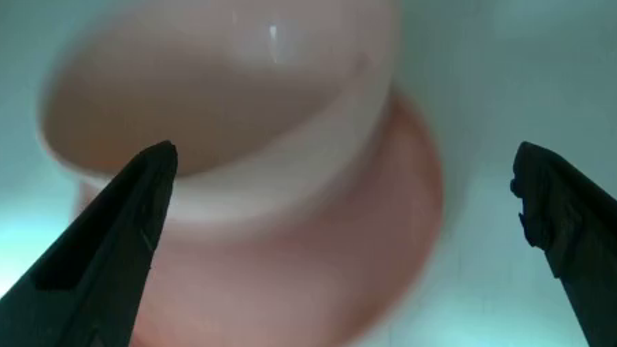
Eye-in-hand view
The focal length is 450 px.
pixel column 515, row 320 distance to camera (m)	0.143
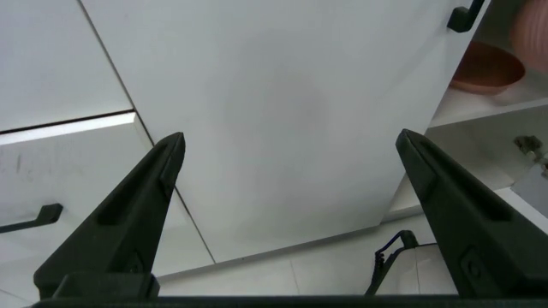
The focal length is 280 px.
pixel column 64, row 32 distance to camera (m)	0.219
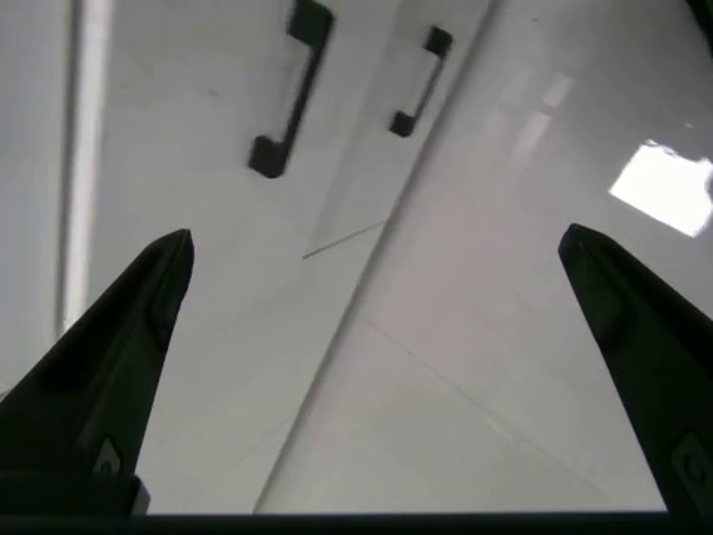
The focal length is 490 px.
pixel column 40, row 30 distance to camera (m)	0.169
